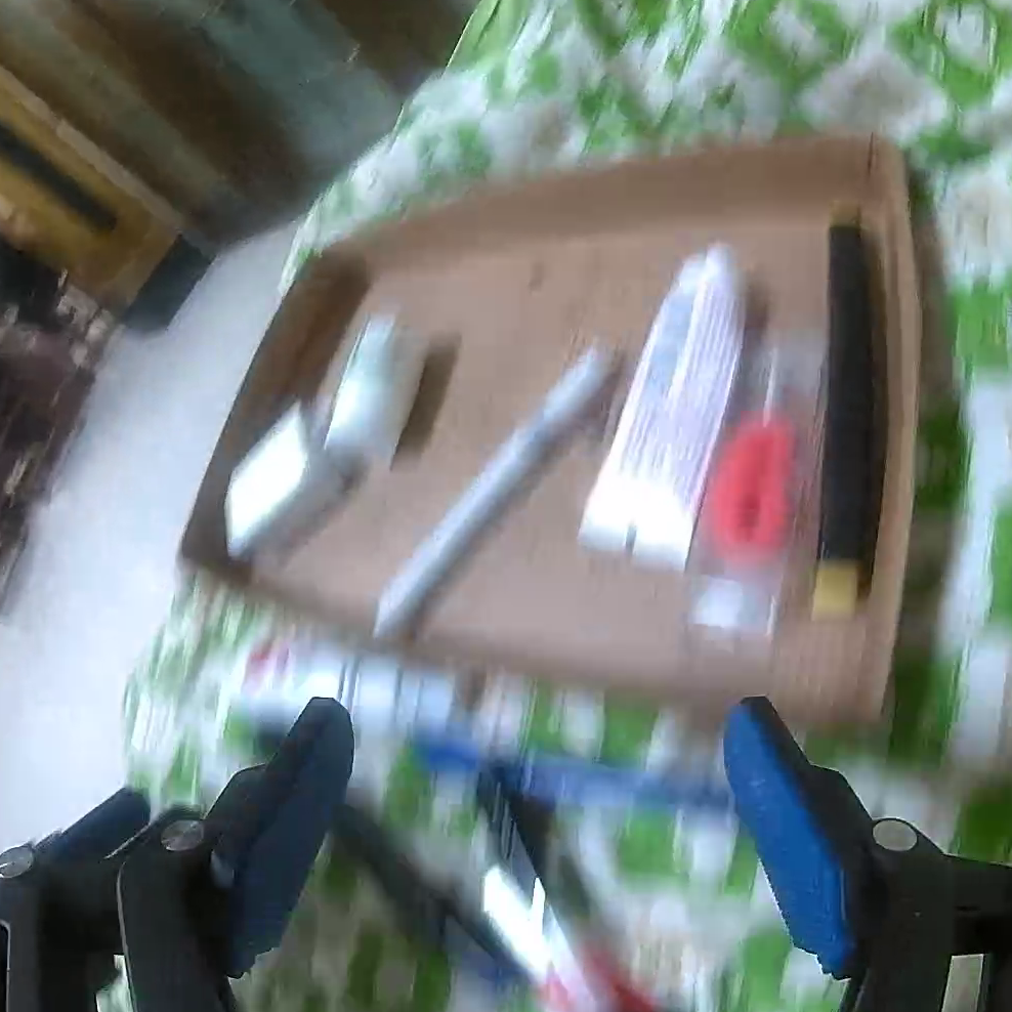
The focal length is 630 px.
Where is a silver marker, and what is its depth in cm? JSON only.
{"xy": [498, 490], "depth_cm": 22.5}
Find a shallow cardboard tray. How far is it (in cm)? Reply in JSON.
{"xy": [529, 285], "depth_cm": 26.4}
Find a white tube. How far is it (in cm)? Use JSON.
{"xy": [677, 408], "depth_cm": 19.0}
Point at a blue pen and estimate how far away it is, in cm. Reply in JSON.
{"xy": [580, 771], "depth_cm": 18.1}
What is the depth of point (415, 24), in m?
0.943
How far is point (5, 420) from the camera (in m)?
2.102
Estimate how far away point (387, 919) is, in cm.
18.8
